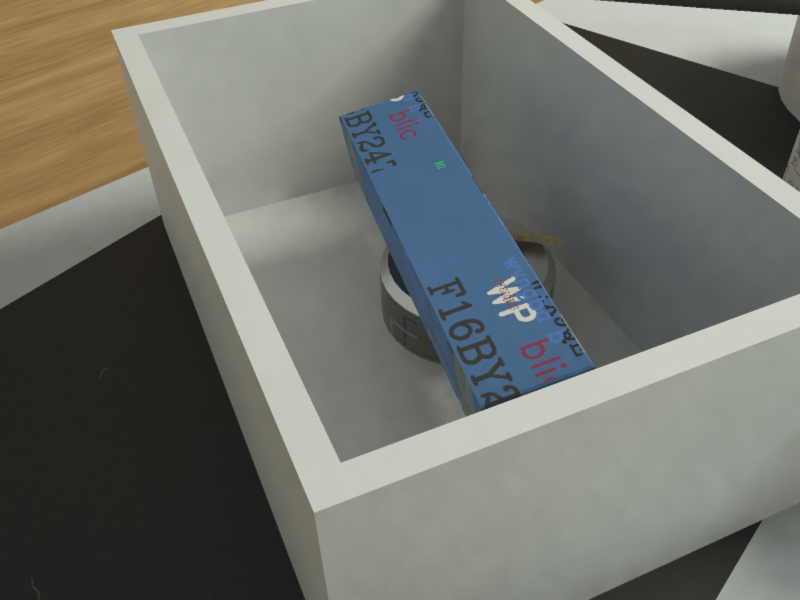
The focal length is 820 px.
farther from camera (the box at <458, 259> vs the point at <508, 121>) = The point at <508, 121>.
depth reading for the point at <654, 36> = 653 mm.
deeper object, the point at <369, 101> vs the point at <423, 218> = The point at <369, 101>.
real distance the point at <338, 234> to the point at <529, 220> = 109 mm.
the point at <248, 251> camera depth = 459 mm.
